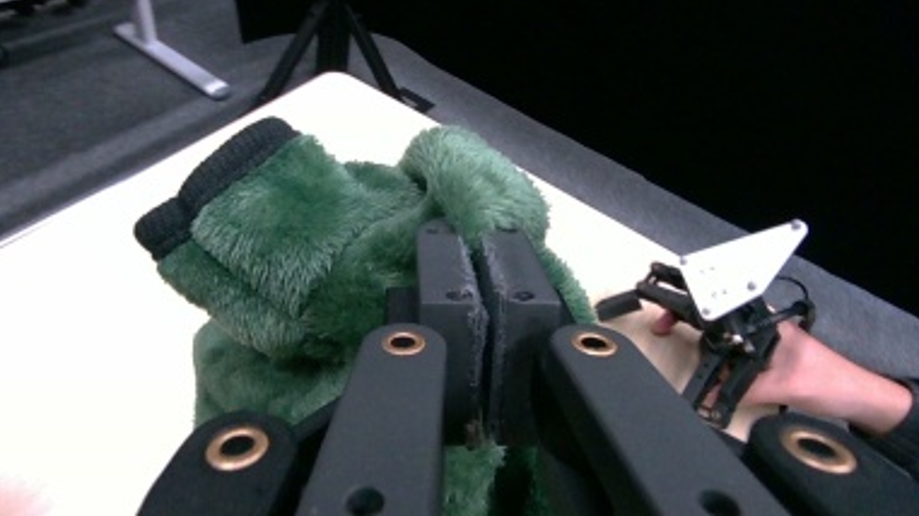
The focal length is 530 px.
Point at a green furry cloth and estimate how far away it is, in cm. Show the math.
Position in the image: (278, 242)
Endpoints: (191, 301), (531, 185)
Apparent span = √((531 - 191)² + (301 - 185)²) = 359 px
Real span ≈ 8.6 cm
Distance from the camera = focal length · real span / apparent span = 530 · 8.6 / 359 = 12.7 cm
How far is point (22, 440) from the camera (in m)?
0.332
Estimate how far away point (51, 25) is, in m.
1.769
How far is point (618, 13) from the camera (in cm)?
128.5
